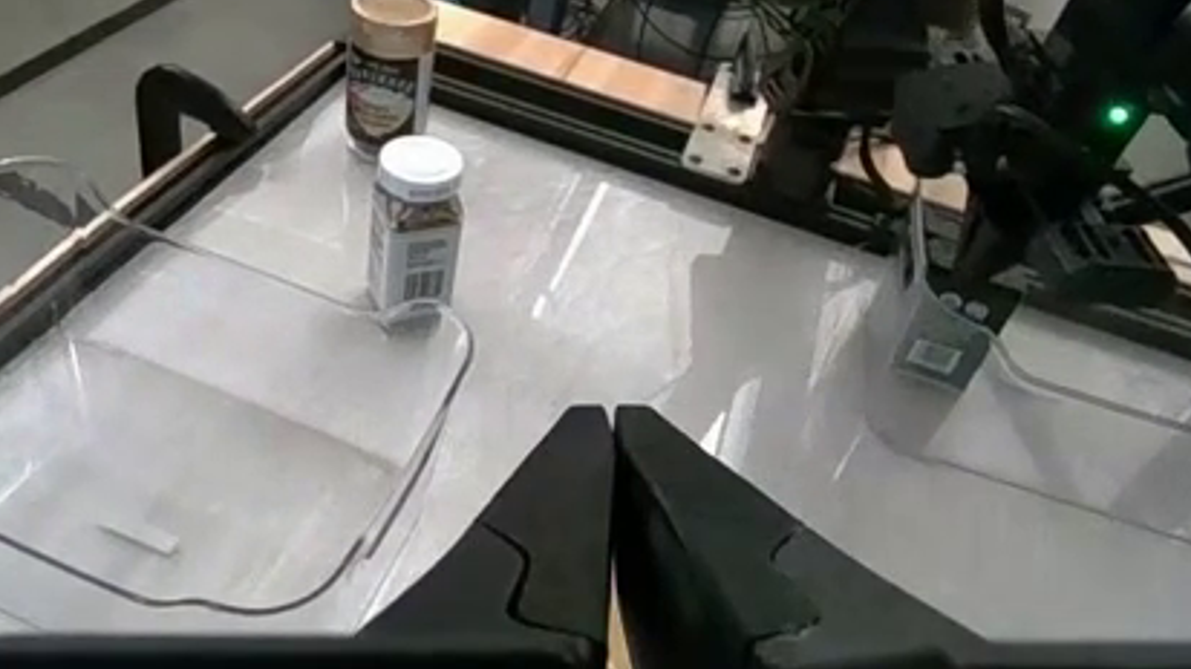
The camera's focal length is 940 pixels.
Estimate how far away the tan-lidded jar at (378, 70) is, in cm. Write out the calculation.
Real size: about 6.0 cm
Endpoints: (346, 67), (432, 75)
Size in pixels = sqrt((432 - 346)^2 + (75 - 67)^2) = 86 px
Distance = focal length * real size / size in pixels = 940 * 6.0 / 86 = 65.6 cm
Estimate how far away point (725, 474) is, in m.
0.09
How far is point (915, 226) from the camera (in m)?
0.54
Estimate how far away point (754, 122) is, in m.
0.79
